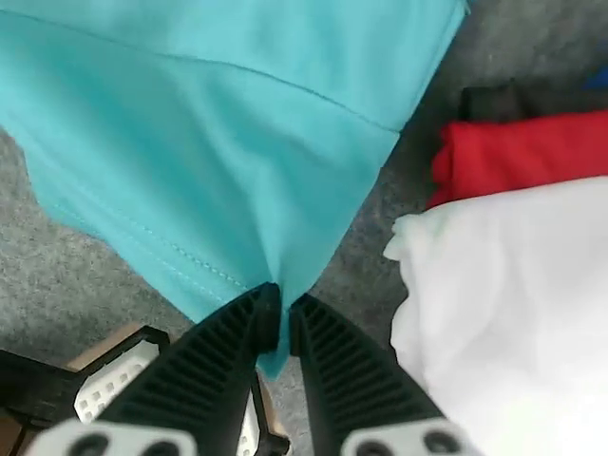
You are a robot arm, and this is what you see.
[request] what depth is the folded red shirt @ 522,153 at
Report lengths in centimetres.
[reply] 15.3
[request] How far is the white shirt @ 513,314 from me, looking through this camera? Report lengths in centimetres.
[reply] 15.3
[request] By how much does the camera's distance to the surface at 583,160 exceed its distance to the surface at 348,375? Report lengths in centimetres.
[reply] 5.5
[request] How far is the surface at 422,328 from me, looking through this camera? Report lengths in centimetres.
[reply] 15.9
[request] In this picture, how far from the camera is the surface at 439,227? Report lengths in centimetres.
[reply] 14.7
